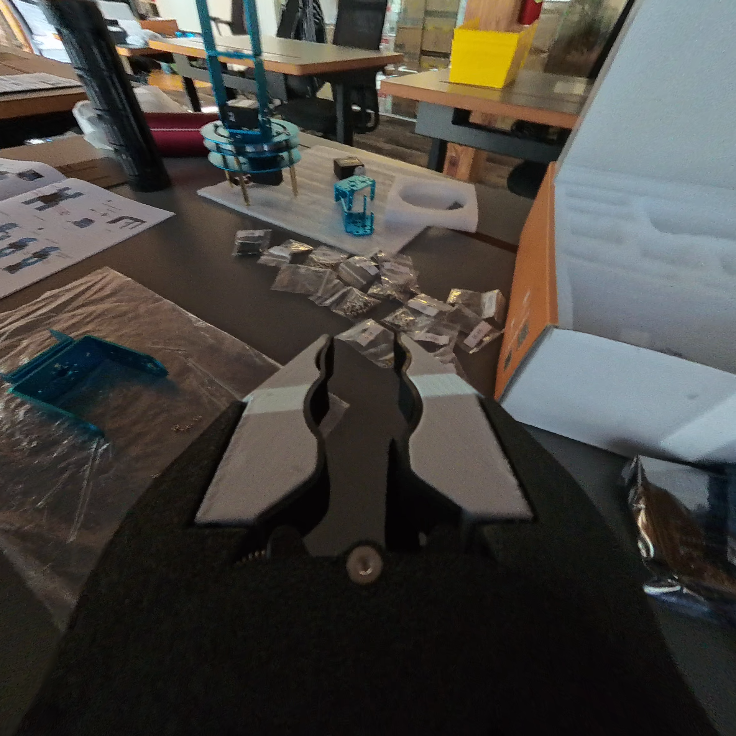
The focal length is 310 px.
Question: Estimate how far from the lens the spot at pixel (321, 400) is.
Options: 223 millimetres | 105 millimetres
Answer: 105 millimetres

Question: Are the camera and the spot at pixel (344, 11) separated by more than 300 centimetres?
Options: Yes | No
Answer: No

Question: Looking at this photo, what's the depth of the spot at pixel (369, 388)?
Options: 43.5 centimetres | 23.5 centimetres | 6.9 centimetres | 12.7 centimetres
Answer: 23.5 centimetres

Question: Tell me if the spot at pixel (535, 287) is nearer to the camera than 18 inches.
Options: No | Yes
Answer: Yes

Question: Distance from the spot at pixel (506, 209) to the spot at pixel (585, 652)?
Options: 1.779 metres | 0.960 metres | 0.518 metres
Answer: 0.518 metres

